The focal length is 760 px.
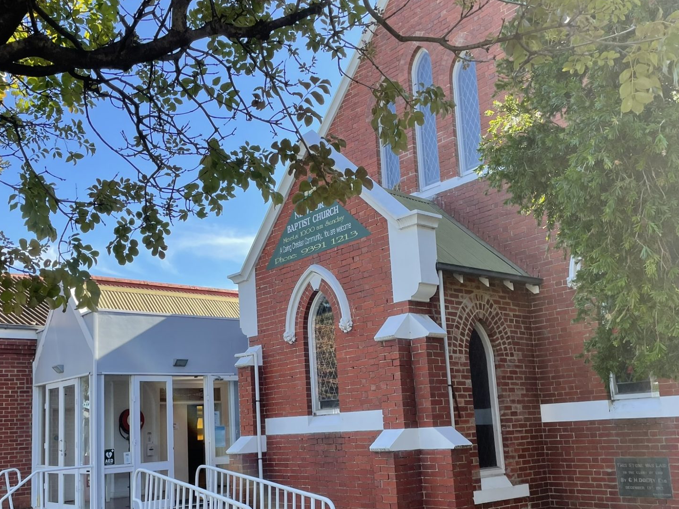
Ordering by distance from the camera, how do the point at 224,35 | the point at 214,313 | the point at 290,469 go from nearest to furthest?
the point at 224,35
the point at 290,469
the point at 214,313

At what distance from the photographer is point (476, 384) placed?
11.2 meters

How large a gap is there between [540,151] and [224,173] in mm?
3263

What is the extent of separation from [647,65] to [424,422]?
19.1 ft

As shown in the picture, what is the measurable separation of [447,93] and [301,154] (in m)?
3.32

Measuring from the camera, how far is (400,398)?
974cm

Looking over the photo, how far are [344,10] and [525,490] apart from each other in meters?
7.40

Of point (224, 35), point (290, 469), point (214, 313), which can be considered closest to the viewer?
point (224, 35)

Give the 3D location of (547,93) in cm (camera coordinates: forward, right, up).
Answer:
(763, 206, 160)

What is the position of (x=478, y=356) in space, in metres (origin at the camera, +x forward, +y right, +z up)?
(11.31, 2.05, -1.51)

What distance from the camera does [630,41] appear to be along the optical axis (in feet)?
17.1

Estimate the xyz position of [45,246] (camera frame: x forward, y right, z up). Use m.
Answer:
(6.05, -2.39, 0.07)

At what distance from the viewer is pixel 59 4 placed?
8.45 meters

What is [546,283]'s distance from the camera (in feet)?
39.2

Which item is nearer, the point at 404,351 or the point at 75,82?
the point at 75,82

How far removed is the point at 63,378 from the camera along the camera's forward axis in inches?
576

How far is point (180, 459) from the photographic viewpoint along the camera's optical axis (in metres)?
15.2

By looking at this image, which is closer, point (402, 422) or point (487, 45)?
point (487, 45)

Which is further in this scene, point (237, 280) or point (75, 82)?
point (237, 280)

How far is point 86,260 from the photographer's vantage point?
20.2 ft

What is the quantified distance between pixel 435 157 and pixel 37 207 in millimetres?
9628

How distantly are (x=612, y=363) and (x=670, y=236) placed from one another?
1.89 metres

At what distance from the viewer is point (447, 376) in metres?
10.0
